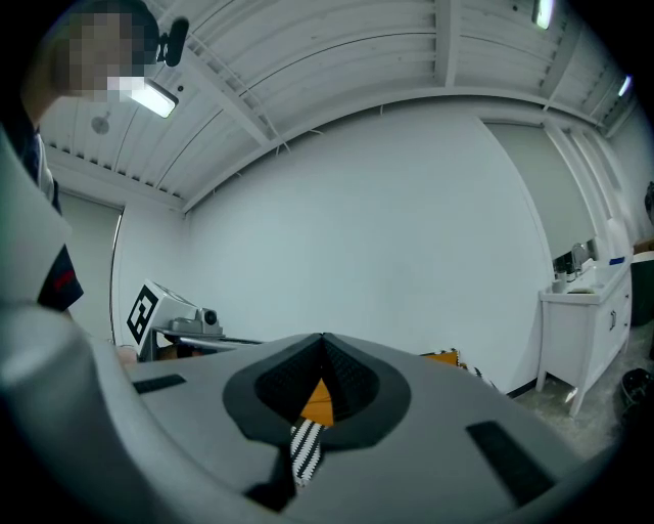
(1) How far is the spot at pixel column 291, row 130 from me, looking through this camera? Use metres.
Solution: That's 1.29 m.
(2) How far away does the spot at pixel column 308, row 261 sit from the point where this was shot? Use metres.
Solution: Depth: 1.24 m.
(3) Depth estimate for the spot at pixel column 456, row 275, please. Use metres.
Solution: Somewhere near 0.82 m.
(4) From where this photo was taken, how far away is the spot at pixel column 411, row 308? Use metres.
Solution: It's about 0.90 m away.
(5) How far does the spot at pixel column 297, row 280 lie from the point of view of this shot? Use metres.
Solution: Somewhere near 1.25 m.
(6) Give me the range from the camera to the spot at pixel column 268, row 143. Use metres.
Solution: It's roughly 1.40 m from the lens.
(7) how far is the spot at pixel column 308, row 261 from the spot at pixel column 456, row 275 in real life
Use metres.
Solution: About 1.07 m, straight-line.
